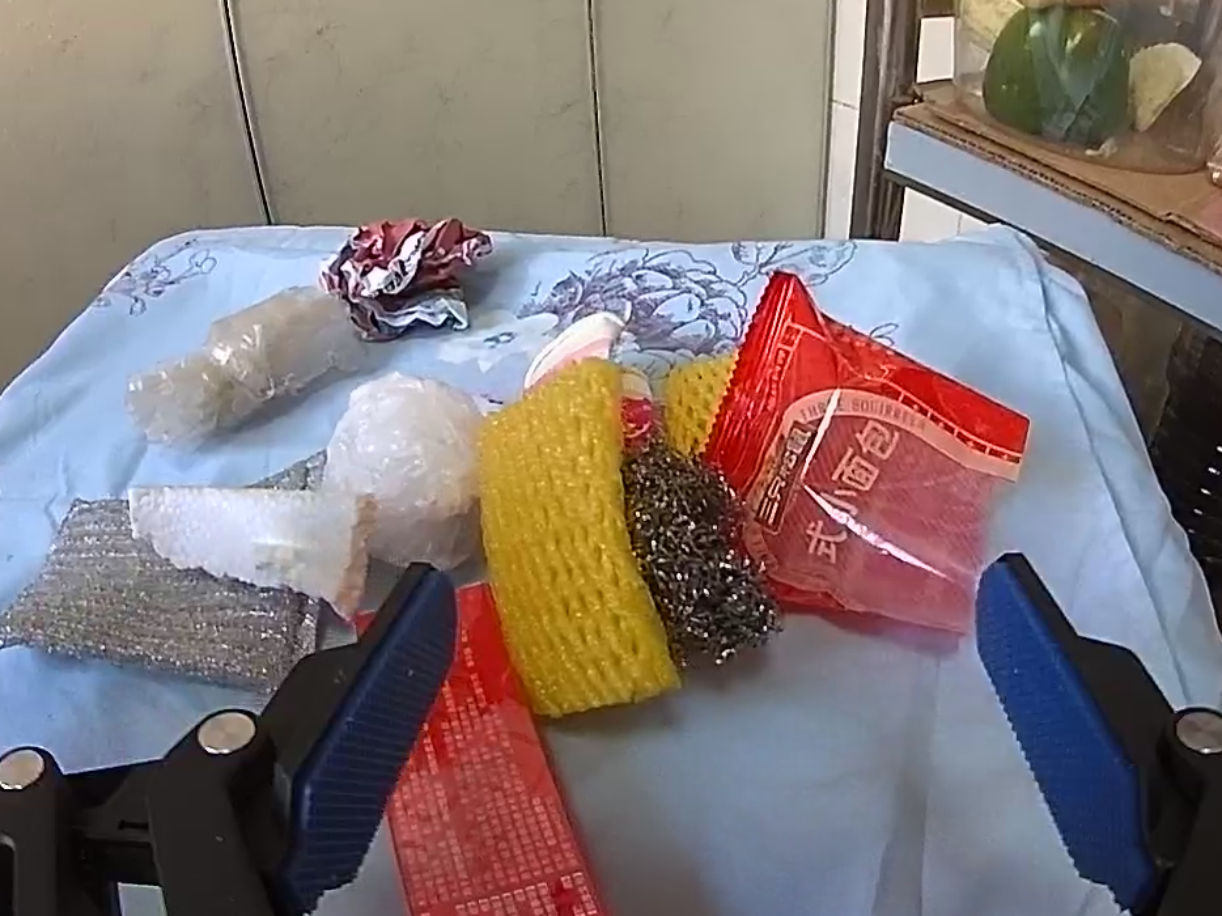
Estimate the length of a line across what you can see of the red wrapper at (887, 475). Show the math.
True size ≈ 8.2 cm
Endpoints: (718, 414), (988, 512)
Apparent size = √((988 - 718)² + (512 - 414)²) = 287 px
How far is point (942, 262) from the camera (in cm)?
35.8
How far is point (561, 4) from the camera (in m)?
0.83
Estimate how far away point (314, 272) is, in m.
0.38
